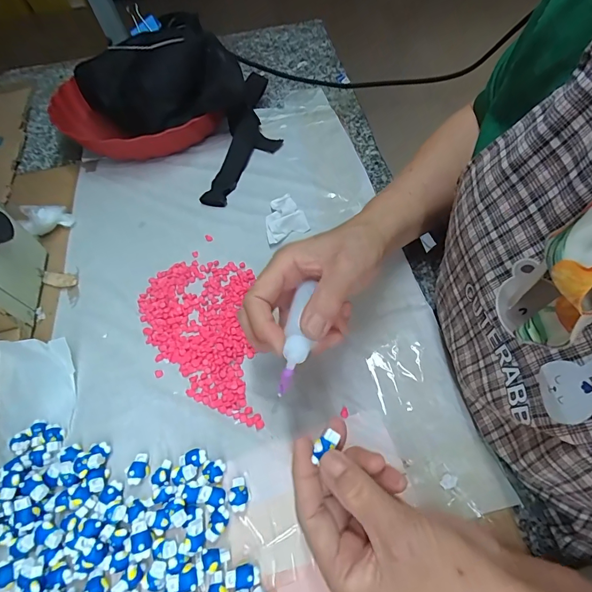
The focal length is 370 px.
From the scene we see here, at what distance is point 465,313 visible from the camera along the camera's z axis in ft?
0.863

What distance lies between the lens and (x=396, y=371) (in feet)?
1.008

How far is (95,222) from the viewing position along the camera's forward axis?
452 millimetres

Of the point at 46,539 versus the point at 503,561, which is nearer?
the point at 503,561

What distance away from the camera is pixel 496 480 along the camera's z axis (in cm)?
26.1

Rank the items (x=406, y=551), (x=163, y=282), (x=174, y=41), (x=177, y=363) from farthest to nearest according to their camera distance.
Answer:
(x=174, y=41) > (x=163, y=282) > (x=177, y=363) > (x=406, y=551)

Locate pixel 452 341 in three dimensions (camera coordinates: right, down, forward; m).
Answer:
(0.125, 0.036, 0.284)

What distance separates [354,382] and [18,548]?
0.881ft

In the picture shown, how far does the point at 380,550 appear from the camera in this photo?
0.180 meters

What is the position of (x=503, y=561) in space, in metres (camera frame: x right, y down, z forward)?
(0.108, 0.138, 0.185)

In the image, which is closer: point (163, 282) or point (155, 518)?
point (155, 518)

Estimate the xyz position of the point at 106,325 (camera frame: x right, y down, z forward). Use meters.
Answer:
(-0.187, 0.029, 0.377)

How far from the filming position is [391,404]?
0.298m

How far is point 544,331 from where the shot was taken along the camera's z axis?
19.5 cm

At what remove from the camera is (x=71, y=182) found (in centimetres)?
51.9

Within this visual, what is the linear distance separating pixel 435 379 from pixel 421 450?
59mm

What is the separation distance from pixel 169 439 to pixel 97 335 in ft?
0.450

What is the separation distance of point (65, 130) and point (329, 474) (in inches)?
20.35

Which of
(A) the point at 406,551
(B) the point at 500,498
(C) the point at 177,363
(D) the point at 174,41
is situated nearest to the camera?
(A) the point at 406,551

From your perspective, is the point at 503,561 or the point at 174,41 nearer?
the point at 503,561

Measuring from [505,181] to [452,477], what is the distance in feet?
0.687

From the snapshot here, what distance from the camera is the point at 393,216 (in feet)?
0.964

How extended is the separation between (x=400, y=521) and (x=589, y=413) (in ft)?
0.359
